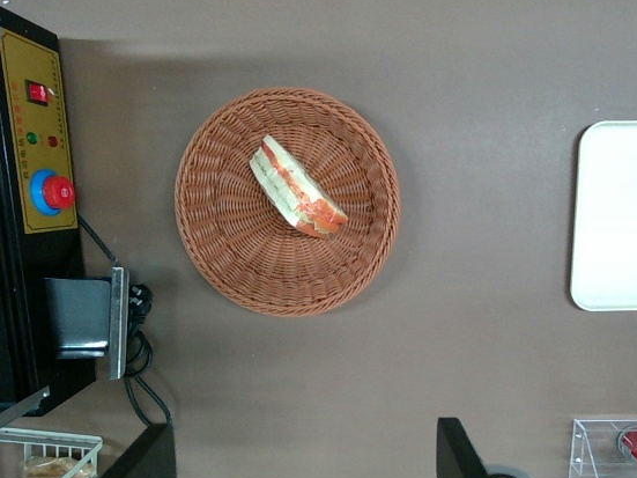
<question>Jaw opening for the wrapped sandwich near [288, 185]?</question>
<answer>Maybe 5 centimetres.</answer>
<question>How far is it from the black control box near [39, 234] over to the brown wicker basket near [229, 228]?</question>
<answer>Somewhere around 23 centimetres.</answer>
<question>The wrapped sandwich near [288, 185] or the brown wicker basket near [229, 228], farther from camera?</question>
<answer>It would be the brown wicker basket.</answer>
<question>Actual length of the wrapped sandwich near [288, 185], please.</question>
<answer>I'd say 14 centimetres.</answer>
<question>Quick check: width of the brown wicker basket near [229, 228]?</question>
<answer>That'd be about 29 centimetres.</answer>
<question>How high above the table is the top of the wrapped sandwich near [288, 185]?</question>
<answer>Its top is 13 centimetres up.</answer>
